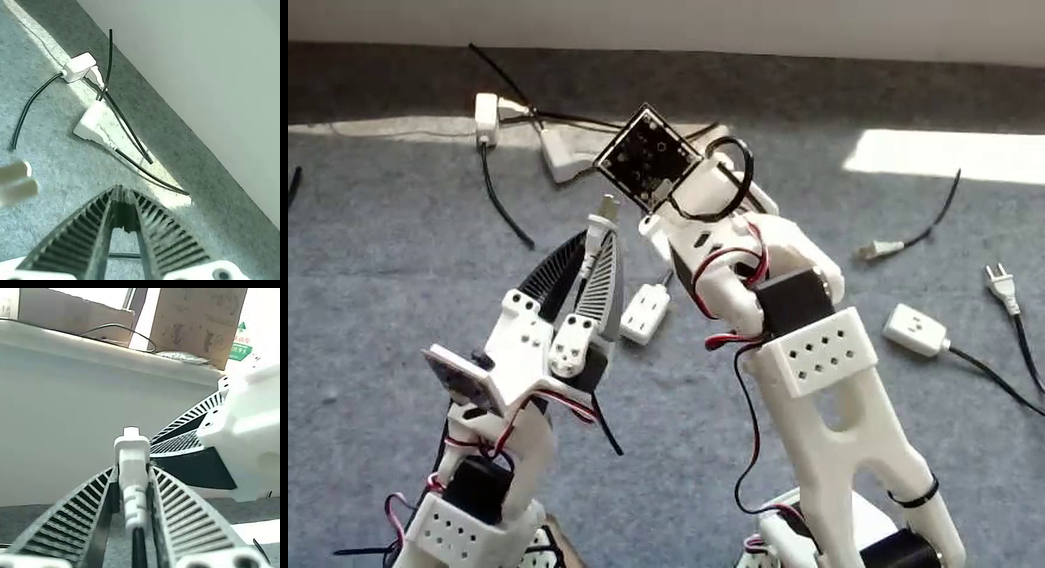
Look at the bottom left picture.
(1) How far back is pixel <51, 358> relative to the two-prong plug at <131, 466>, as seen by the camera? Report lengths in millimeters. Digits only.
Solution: 300
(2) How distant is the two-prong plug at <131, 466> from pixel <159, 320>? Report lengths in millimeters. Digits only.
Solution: 395
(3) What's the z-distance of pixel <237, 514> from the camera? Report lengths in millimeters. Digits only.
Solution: 576
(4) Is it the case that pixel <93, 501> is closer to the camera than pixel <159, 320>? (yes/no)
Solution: yes
